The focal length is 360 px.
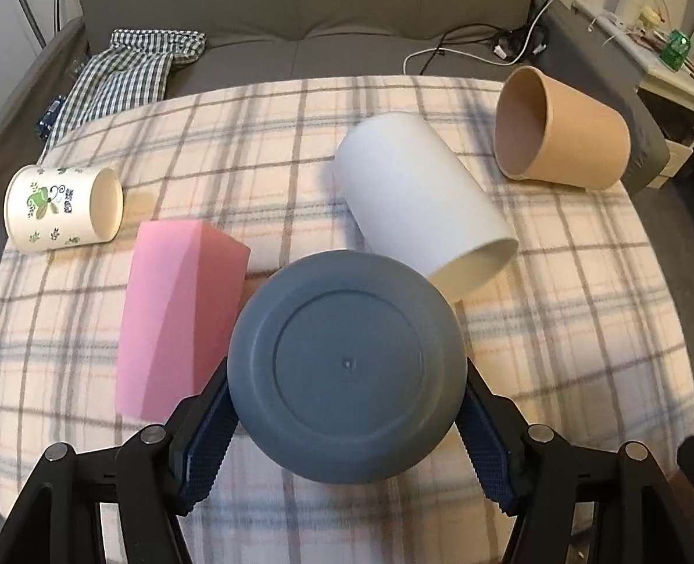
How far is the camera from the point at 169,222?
0.158m

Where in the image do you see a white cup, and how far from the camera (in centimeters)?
(419, 201), 15.8 centimeters

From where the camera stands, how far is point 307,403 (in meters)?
0.079

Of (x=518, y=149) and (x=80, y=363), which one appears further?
(x=518, y=149)

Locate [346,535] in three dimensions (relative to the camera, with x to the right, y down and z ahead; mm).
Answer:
(0, 131, 151)

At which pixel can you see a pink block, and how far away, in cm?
(172, 321), 14.4 cm

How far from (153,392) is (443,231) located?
0.144m

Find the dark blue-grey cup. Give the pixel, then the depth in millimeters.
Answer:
(346, 367), 82 millimeters

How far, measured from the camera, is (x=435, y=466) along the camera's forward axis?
16.7 cm

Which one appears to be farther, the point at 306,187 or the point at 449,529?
the point at 306,187

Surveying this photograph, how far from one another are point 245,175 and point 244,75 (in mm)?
538

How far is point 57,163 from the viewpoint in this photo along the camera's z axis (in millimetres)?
268

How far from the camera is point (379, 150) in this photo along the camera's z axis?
174 millimetres

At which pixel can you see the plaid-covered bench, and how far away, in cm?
(561,292), 21.1 cm

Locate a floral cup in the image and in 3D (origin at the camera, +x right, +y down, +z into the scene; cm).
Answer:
(63, 207), at (-19.0, -4.8, 18.0)

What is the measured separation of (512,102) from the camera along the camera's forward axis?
0.240 m

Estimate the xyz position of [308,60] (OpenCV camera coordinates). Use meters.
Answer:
(-0.083, -0.473, 0.657)

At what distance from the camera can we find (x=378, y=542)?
149 mm

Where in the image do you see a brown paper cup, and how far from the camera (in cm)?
[561, 135], 18.8 cm

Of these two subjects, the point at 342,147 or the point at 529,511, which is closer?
the point at 529,511

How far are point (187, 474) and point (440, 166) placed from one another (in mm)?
167

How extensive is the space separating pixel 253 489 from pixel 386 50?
32.33 inches

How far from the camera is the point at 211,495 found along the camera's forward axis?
0.158 meters
